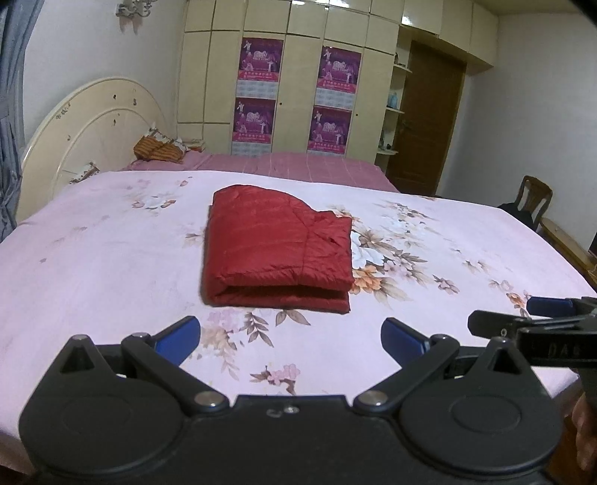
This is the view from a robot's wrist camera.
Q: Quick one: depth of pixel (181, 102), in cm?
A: 231.1 cm
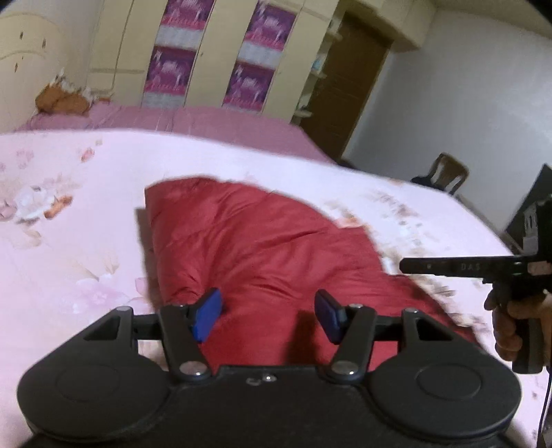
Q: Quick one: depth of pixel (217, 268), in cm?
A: 16.5 cm
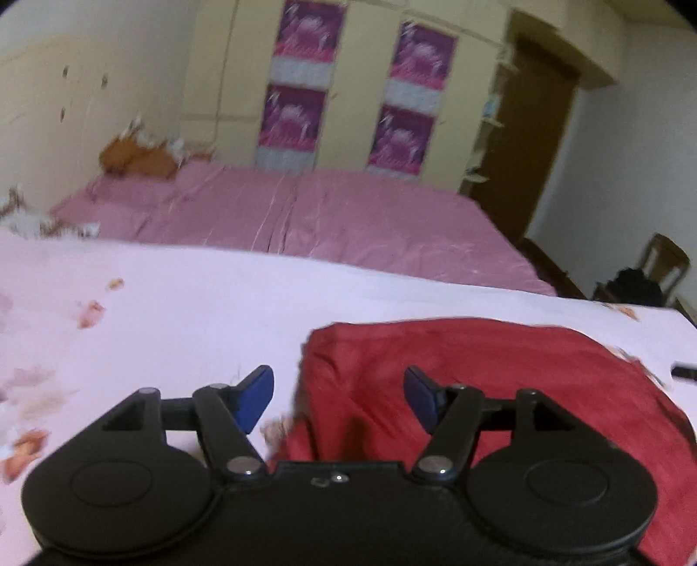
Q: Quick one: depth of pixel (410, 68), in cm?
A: 172.1 cm
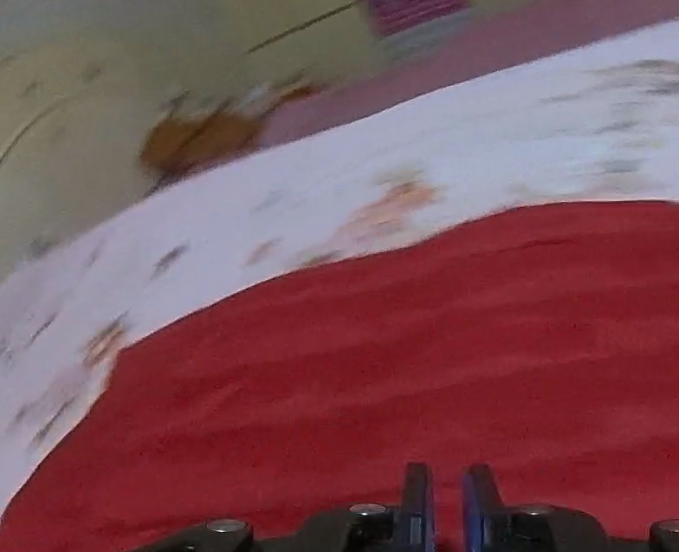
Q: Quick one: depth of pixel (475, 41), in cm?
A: 182.7 cm
